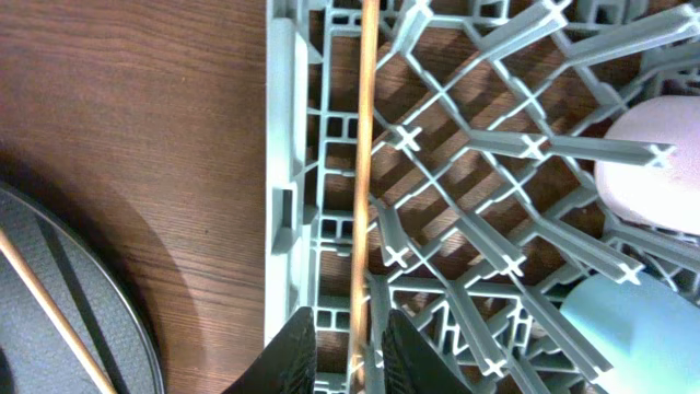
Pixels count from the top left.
[INFO] the surface at (509, 251) observed depth: 7 in.
[INFO] the surface at (330, 198) camera distance: 10 in.
[INFO] distance from camera to the surface at (77, 316): 11 in.
[INFO] greater camera distance (the surface at (163, 326), the surface at (621, 62)): The surface at (163, 326).
[INFO] the surface at (541, 337) z-depth: 10 in.
[INFO] Distance (the surface at (222, 197), the surface at (330, 198)): 3 in.
[INFO] the surface at (222, 197) observed depth: 10 in.
